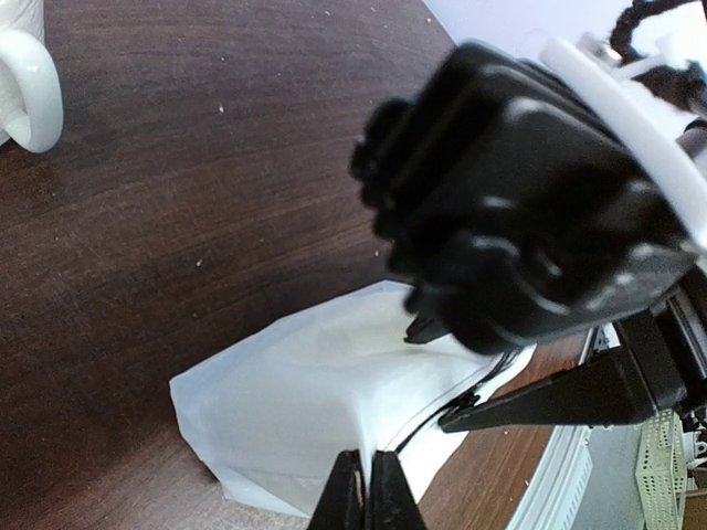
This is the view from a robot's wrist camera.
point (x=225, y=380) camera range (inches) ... 5.5
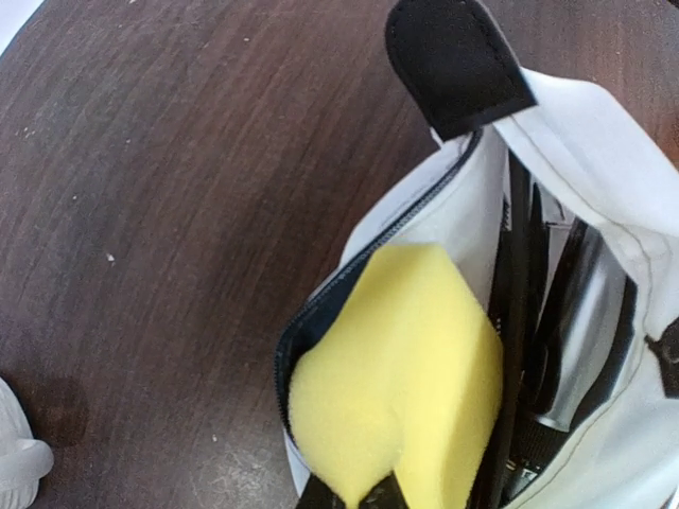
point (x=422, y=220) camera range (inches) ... 3.7
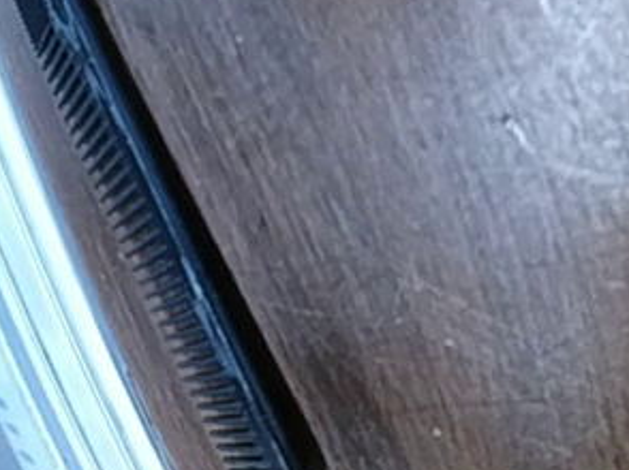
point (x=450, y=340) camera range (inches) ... 3.1
